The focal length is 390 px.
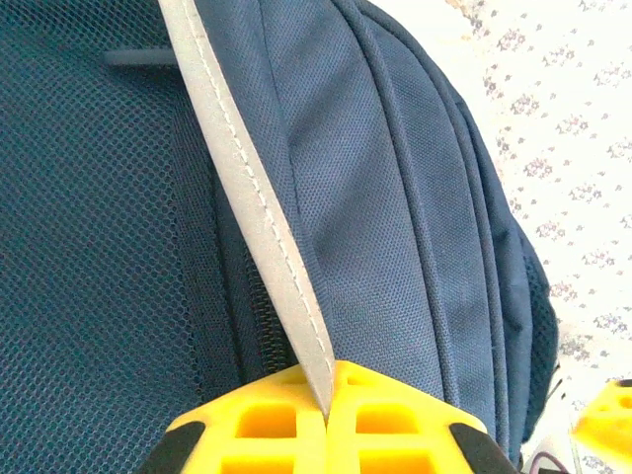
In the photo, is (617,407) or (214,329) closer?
(214,329)

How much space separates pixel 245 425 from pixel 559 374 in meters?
0.868

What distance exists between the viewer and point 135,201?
10.9 cm

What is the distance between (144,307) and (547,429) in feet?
2.704

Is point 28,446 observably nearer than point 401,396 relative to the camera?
No

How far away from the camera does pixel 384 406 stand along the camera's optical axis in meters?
0.071

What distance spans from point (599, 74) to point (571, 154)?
0.415ft

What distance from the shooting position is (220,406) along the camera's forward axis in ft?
0.228

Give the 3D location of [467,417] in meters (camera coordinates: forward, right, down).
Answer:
(0.066, 0.026, 0.031)

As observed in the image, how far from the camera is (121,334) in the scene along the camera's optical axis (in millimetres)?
106

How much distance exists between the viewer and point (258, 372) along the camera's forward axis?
0.337ft

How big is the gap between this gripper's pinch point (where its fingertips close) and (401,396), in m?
0.026

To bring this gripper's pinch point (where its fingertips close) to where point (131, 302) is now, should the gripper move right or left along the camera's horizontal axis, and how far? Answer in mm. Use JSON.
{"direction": "left", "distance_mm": 53}

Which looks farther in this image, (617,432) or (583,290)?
(583,290)

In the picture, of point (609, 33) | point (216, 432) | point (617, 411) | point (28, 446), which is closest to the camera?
point (216, 432)

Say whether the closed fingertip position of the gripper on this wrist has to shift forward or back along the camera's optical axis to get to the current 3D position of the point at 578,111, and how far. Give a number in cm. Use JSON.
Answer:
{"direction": "forward", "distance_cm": 54.3}

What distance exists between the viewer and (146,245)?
0.109 metres

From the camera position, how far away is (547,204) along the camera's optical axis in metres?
0.697

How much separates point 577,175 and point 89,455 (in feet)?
2.521

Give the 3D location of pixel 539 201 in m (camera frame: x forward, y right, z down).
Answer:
(0.706, 0.415, -0.064)

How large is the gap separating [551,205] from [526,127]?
14.8 cm

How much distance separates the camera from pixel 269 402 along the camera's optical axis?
72mm

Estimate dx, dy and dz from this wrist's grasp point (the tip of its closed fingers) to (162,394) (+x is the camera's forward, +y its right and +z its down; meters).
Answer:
(0.011, -0.043, 0.008)

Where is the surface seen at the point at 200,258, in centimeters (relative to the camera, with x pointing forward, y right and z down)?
(10.8, -3.2, 0.6)

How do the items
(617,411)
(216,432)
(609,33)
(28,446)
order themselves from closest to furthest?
1. (216,432)
2. (28,446)
3. (617,411)
4. (609,33)

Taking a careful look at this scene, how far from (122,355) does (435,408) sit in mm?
83

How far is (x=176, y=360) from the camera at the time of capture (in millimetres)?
106
